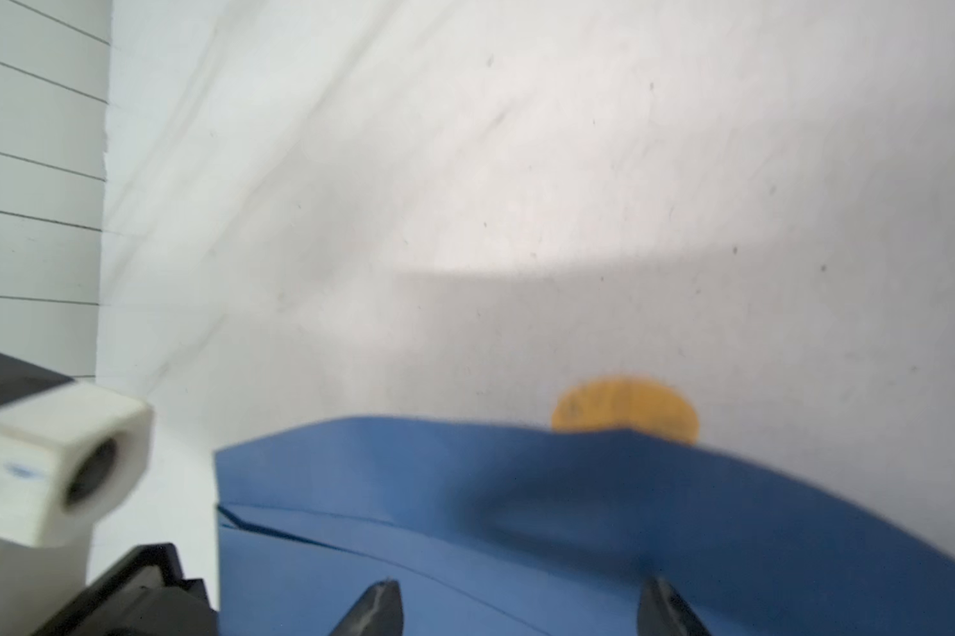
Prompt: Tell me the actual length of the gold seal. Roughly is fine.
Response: 4 centimeters

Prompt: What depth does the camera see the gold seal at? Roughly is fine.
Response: 13 centimeters

